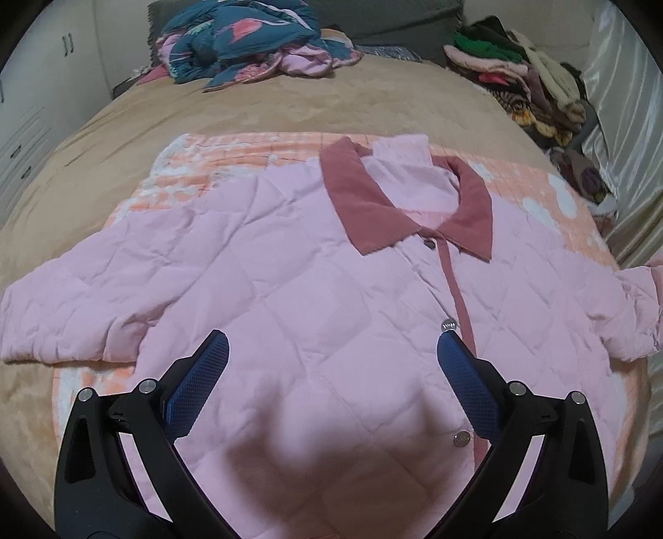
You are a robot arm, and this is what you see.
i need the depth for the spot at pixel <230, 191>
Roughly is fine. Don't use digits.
Twenty-eight centimetres
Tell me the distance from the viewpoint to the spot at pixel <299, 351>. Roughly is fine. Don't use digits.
Nineteen centimetres
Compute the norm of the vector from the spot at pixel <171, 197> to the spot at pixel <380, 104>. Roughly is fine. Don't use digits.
Fifty-four centimetres
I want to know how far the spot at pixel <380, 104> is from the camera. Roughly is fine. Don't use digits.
Fifty-six centimetres
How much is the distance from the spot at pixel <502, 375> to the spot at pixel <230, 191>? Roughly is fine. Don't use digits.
Thirty-five centimetres
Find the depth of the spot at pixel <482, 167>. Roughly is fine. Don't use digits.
Forty-three centimetres
